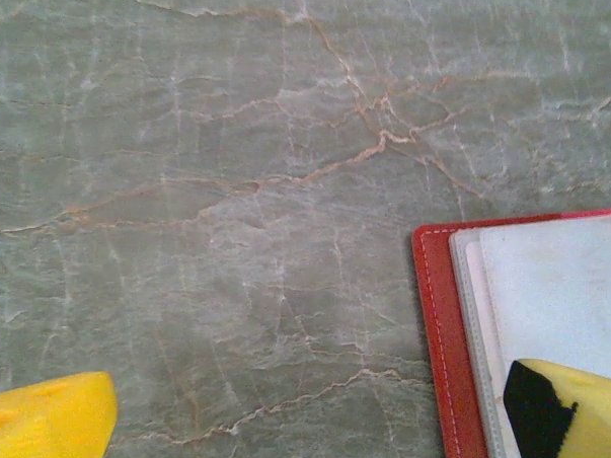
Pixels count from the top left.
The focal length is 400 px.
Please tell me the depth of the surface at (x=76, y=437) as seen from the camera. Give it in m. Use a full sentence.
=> Seen from the camera, the surface at (x=76, y=437) lies at a depth of 0.080 m.
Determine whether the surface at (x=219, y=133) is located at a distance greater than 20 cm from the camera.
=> No.
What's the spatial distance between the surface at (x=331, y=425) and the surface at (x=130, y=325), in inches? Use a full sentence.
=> Measured point to point, the surface at (x=331, y=425) and the surface at (x=130, y=325) are 3.1 in apart.
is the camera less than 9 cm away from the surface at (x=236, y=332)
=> No.
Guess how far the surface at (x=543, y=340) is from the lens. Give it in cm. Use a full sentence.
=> The distance between the lens and the surface at (x=543, y=340) is 13.5 cm.
